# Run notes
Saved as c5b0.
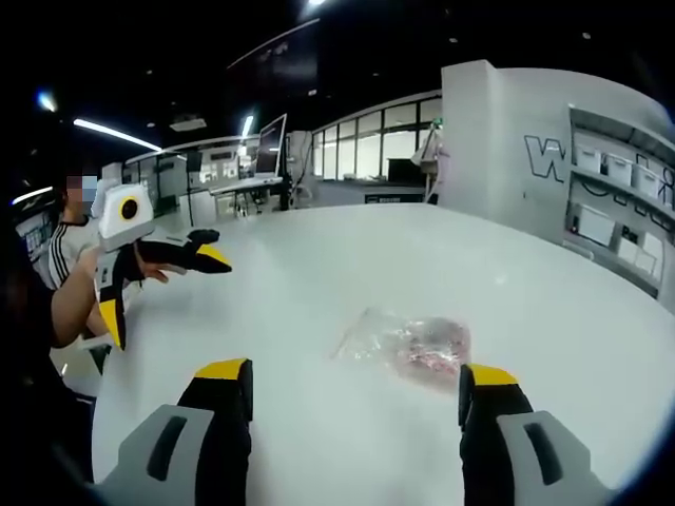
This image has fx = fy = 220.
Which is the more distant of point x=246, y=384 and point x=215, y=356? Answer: point x=215, y=356
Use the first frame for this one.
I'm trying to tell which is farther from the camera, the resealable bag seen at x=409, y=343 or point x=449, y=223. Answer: point x=449, y=223
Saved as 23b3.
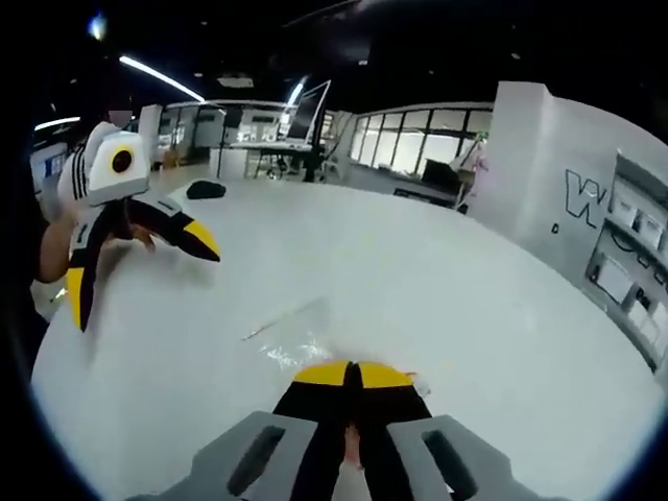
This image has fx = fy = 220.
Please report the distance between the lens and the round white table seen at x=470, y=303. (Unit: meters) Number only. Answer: 0.280
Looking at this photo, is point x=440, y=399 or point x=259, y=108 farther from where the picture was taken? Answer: point x=259, y=108
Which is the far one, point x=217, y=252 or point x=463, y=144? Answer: point x=463, y=144
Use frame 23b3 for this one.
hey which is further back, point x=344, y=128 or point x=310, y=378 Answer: point x=344, y=128
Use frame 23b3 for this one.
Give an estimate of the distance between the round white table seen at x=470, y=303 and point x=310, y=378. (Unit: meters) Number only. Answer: 0.272
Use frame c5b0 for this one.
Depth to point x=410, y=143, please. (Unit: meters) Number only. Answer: 3.420
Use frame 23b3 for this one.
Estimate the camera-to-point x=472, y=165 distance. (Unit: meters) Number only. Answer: 2.044
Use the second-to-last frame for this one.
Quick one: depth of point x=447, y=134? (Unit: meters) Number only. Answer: 2.225
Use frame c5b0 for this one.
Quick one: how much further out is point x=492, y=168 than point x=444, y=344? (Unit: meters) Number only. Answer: 1.776
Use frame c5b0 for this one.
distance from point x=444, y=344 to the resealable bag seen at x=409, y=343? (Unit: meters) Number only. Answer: 0.041
